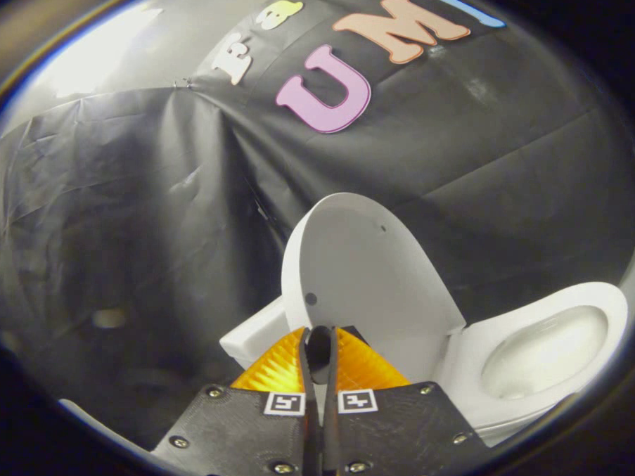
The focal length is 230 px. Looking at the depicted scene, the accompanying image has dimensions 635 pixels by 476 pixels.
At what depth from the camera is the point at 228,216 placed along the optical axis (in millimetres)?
636

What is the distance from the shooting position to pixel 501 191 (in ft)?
1.483

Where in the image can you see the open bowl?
(544,352)

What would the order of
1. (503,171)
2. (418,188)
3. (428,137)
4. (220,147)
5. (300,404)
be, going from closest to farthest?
(300,404)
(503,171)
(428,137)
(418,188)
(220,147)

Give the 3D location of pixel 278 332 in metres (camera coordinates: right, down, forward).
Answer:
(-0.047, 0.130, 0.252)

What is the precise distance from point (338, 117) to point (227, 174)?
0.408 metres

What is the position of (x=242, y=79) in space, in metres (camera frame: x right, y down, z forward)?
(-0.315, -0.754, 0.699)

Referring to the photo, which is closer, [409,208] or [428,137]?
[428,137]

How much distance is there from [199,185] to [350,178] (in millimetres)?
474

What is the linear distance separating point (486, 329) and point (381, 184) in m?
0.534

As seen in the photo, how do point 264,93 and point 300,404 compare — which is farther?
point 264,93

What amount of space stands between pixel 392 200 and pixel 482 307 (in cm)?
51.4

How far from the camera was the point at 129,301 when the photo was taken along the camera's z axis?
44.2 cm

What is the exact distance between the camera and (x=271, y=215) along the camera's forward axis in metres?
0.769

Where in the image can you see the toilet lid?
(362, 275)

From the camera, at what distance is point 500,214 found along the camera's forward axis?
0.475 metres

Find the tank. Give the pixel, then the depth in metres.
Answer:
(256, 336), 0.235 metres

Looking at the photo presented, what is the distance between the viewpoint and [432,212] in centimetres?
60.2

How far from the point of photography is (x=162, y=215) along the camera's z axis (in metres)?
0.547

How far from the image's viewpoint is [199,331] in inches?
20.27
